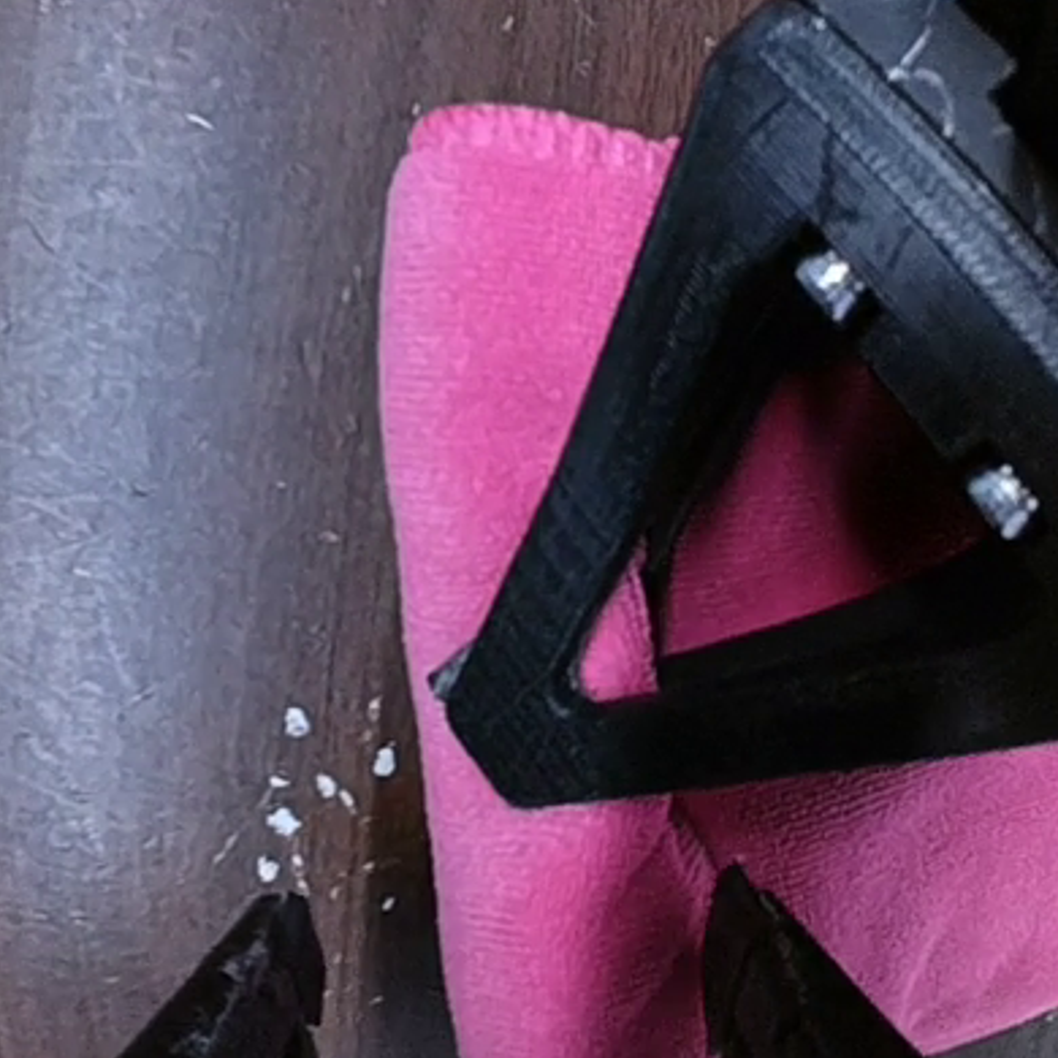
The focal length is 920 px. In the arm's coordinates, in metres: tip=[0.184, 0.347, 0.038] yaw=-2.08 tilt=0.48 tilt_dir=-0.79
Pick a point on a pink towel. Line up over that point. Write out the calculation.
Pink towel: pixel (986, 888)
Going straight down, the gripper lands at: (511, 925)
Error right in the picture ≈ 0.076 m
Error up in the picture ≈ -0.014 m (as if seen from straight overhead; perspective puts the point's pixel above the landing spot)
Picture right, in the arm's axes = (cos(yaw), sin(yaw)) = (cos(-2.08), sin(-2.08)) = (-0.487, -0.873)
Picture up, in the arm's axes = (-sin(yaw), cos(yaw)) = (0.873, -0.487)
Move = error right · picture right + error up · picture up = 0.076 · (-0.487, -0.873) + (-0.014) · (0.873, -0.487) = (-0.049, -0.060) m
Target = tip + move = (0.184, 0.347) + (-0.049, -0.060) = (0.135, 0.287) m
Distance to move = √((-0.049)² + (-0.060)²) = 0.077 m
Already lined up (within 0.02 m)? 0.077 ≥ 0.02, so no
